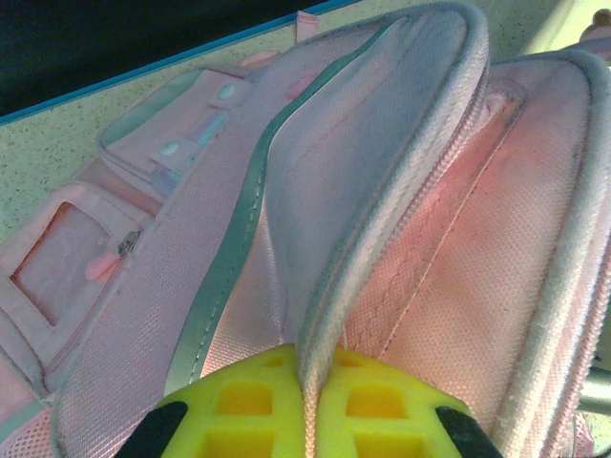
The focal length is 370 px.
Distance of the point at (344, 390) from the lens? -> around 0.068 m
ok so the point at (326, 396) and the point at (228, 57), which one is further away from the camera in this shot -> the point at (228, 57)
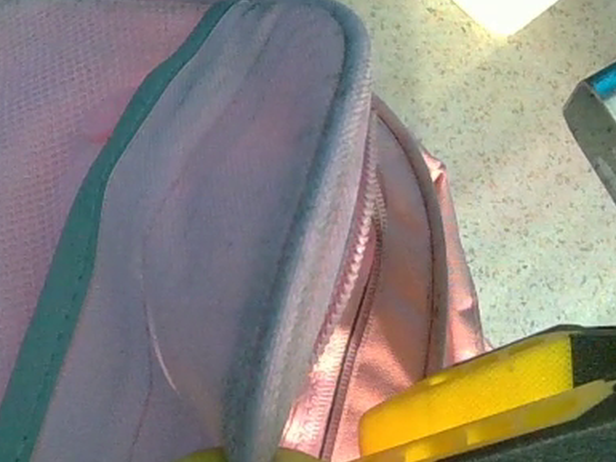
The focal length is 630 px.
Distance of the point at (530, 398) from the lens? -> around 0.168 m
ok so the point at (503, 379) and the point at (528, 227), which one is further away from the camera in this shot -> the point at (528, 227)
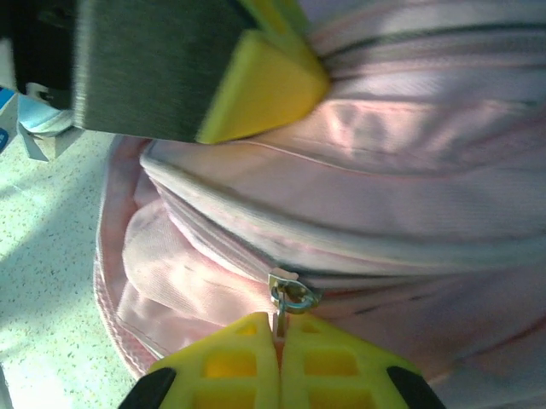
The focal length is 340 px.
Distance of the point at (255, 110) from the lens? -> around 0.086 m
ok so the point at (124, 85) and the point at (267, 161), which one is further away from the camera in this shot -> the point at (267, 161)
